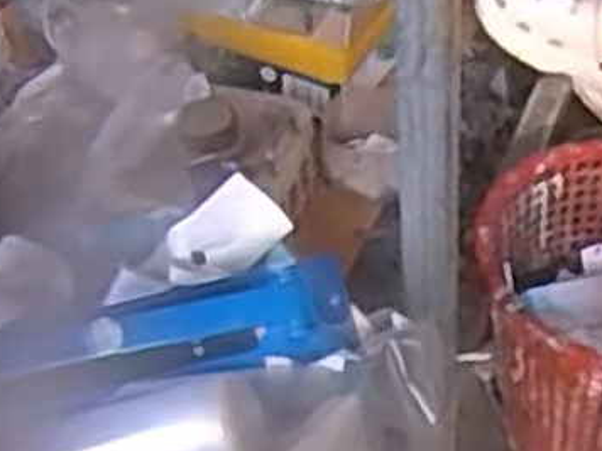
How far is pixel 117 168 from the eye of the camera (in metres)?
1.27

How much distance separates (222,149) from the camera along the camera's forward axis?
1.23m

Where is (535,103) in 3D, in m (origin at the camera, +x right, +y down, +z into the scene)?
(0.257, -0.135, 1.375)

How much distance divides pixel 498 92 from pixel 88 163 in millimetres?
599

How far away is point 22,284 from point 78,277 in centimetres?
4.3

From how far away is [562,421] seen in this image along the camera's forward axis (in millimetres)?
1162

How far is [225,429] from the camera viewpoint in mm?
837

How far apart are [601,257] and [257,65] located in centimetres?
44.1

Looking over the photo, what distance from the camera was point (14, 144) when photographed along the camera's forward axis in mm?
1322

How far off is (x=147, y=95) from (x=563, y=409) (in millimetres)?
515

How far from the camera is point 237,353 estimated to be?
33.45 inches

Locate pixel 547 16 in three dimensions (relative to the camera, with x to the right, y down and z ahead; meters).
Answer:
(0.270, -0.232, 1.368)

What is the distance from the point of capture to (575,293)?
1.21 meters

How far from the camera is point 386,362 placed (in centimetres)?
89.7

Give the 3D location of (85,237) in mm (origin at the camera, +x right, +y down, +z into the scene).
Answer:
(-176, 9, 1007)

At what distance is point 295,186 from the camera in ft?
4.20
